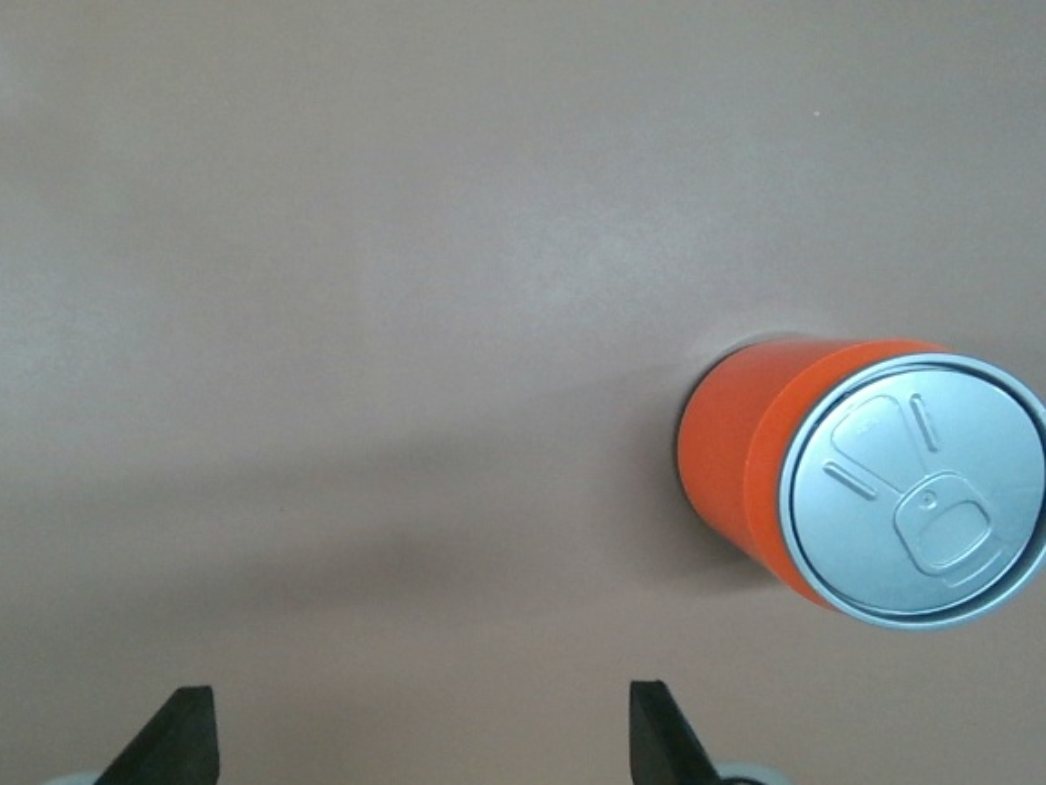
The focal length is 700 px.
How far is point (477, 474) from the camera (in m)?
0.626
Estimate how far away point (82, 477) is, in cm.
64.0
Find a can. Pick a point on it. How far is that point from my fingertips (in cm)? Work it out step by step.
Where the fingertips would meet: pixel (424, 693), depth ≈ 16.4 cm
Can: pixel (874, 470), depth ≈ 40.7 cm
Ahead = object depth − fingertip depth = 40.7 − 16.4 = 24.3 cm
Right of the fingertips ≈ 24.7 cm
Down from the fingertips ≈ -4.1 cm
Distance = √(ahead² + right² + down²) = √(24.3² + 24.7² + (-4.1)²) = 34.9 cm
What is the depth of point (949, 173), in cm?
57.5
